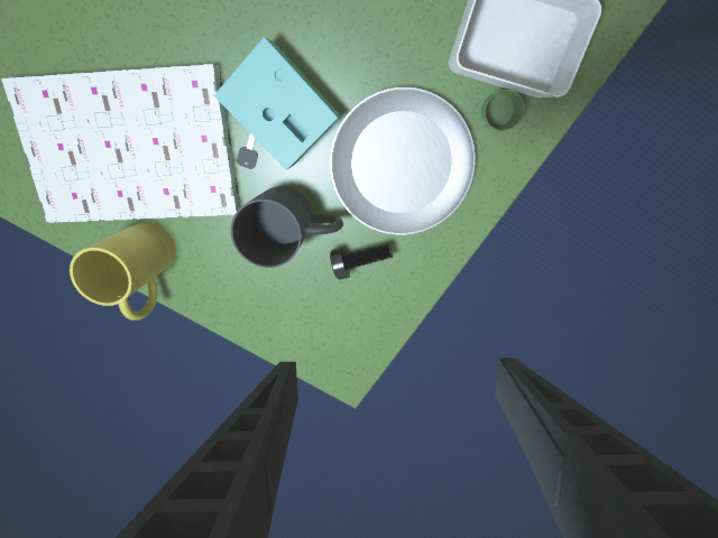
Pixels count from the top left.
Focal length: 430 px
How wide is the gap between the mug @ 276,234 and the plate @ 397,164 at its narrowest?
0.6 in

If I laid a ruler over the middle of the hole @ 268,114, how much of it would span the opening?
0.5 in

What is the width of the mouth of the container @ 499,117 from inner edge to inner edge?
1.5 in

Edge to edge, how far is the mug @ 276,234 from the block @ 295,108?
1.0 in

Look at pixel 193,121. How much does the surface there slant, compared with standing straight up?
90°

